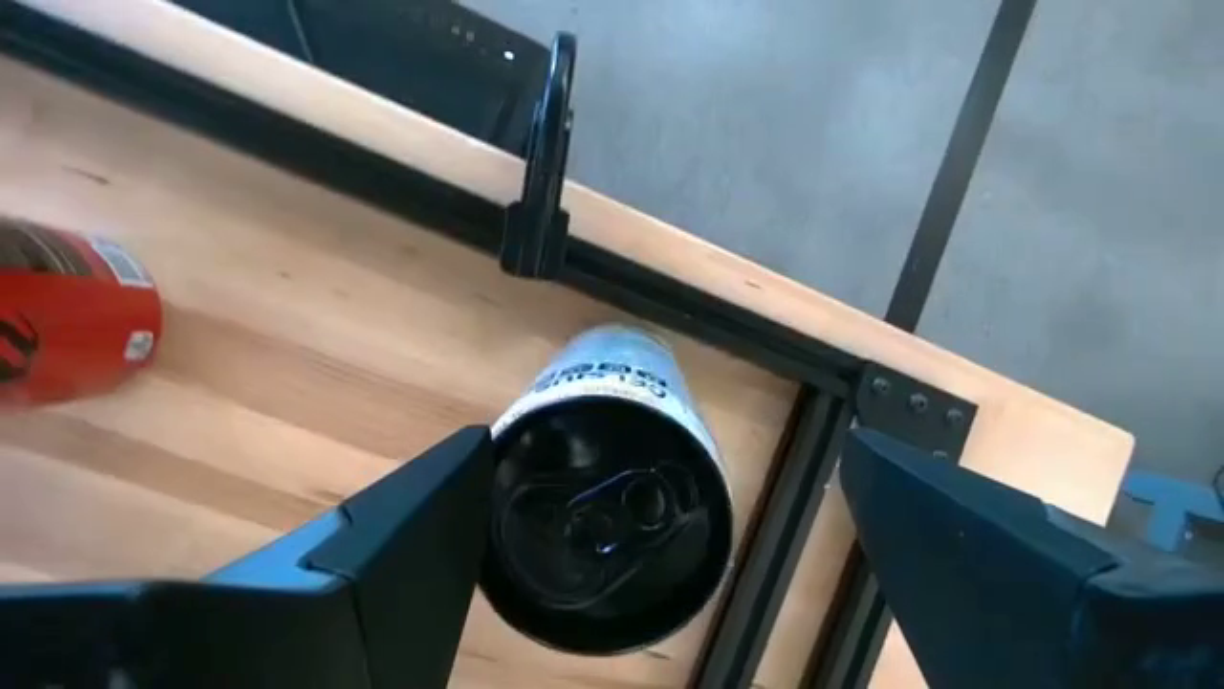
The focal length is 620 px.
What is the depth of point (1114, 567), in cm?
6.1
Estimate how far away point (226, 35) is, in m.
0.247
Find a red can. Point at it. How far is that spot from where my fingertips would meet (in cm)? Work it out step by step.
Where the fingertips would meet: at (685, 453), depth ~ 10.9 cm
Red can: at (79, 293), depth ~ 19.9 cm
Ahead = object depth - fingertip depth = 19.9 - 10.9 = 9.0 cm
Right of the fingertips ~ -18.8 cm
Down from the fingertips ~ -3.6 cm
Total distance = sqrt(ahead**2 + right**2 + down**2) = sqrt(9.0**2 + (-18.8)**2 + (-3.6)**2) = 21.2 cm
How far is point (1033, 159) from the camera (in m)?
1.267
